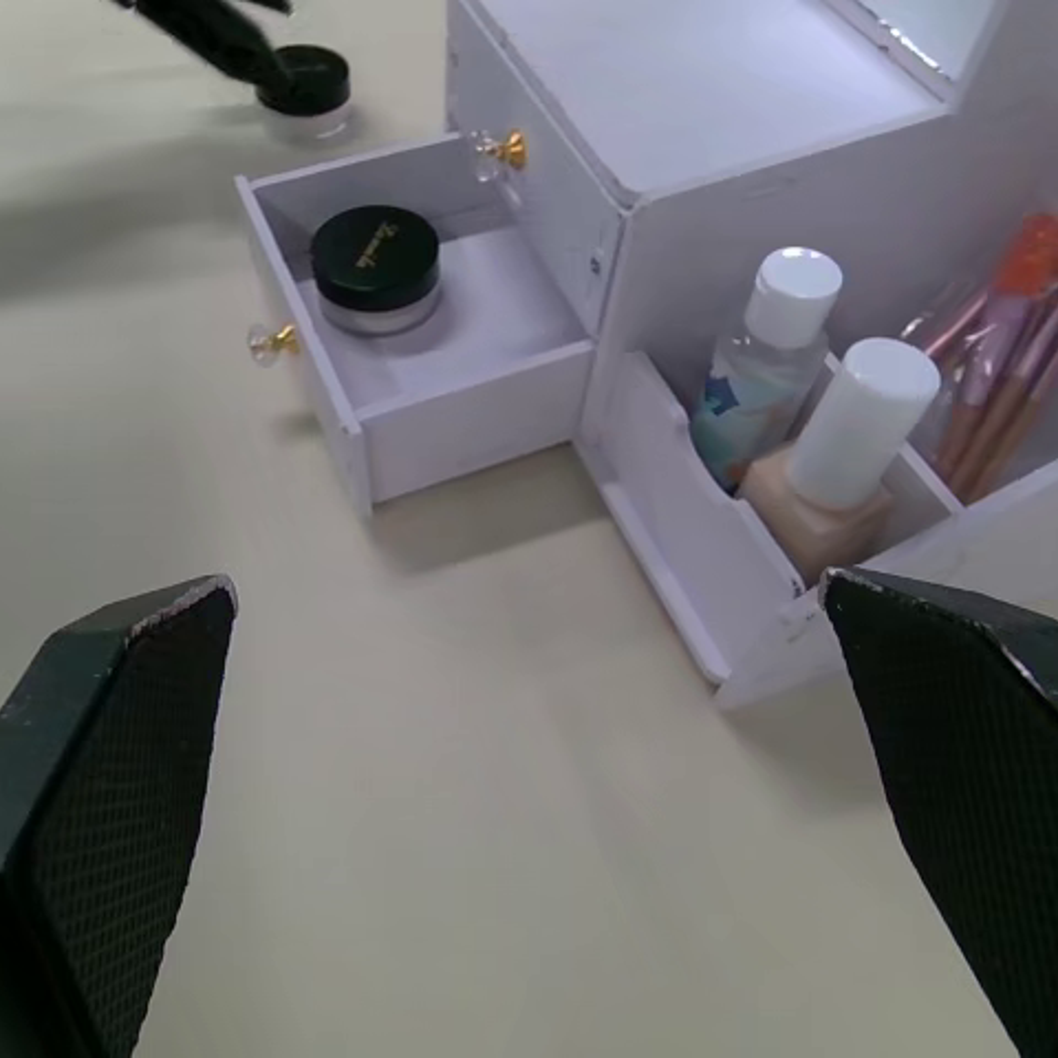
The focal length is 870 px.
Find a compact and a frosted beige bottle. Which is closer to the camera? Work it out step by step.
Compact: at (378, 252), depth ≈ 35.3 cm
Frosted beige bottle: at (818, 497), depth ≈ 24.9 cm
Comparison: 24.9 < 35.3
Closer to the camera: frosted beige bottle
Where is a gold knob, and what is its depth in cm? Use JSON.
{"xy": [265, 342], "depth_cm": 33.8}
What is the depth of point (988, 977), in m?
0.074
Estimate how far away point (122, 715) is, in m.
0.069
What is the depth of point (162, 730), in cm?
7.7
